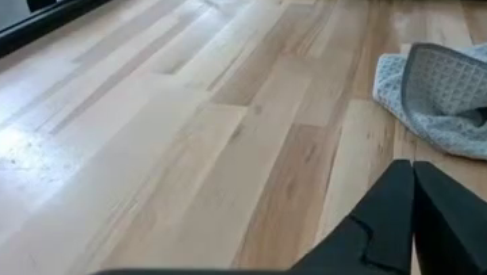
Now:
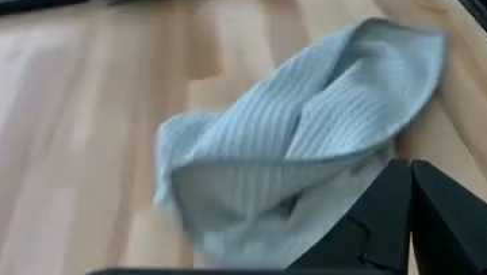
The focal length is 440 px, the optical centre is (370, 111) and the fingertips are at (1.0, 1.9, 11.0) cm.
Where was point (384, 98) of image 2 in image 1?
out of view
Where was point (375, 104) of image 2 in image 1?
out of view
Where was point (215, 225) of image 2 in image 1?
[422, 111]
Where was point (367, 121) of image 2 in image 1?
out of view
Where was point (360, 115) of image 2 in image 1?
out of view
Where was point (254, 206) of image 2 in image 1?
[457, 108]
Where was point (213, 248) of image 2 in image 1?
[419, 120]
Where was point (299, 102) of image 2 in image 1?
out of view
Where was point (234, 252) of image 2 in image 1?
[435, 131]
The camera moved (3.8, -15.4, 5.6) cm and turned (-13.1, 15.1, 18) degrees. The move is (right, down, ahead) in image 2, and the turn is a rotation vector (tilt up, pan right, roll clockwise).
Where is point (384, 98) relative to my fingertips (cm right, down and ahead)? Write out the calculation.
Same point in image 1: out of view, so can't triangulate
Depth by eye ≈ 37.1 cm
Right of the camera = (x - centre x) * depth / focal length = (384 - 370) * 37.1 / 440 = 1.2 cm
Down from the camera = (y - centre y) * depth / focal length = (98 - 111) * 37.1 / 440 = -1.1 cm
From the fingertips = (right, down, depth) - fingertips = (1.2, -1.1, 37.1) - (1.0, 1.9, 11.0) = (0.2, -3.0, 26.1) cm
If I closed now, would that point be between the fingertips? no
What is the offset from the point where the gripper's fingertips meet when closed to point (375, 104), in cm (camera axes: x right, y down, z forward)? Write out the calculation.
Same point in image 1: out of view, so can't triangulate
Depth by eye ≈ 35.3 cm
Right of the camera = (x - centre x) * depth / focal length = (375 - 370) * 35.3 / 440 = 0.4 cm
Down from the camera = (y - centre y) * depth / focal length = (104 - 111) * 35.3 / 440 = -0.6 cm
From the fingertips = (right, down, depth) - fingertips = (0.4, -0.6, 35.3) - (1.0, 1.9, 11.0) = (-0.6, -2.5, 24.3) cm
If I closed now, would that point be between the fingertips? no
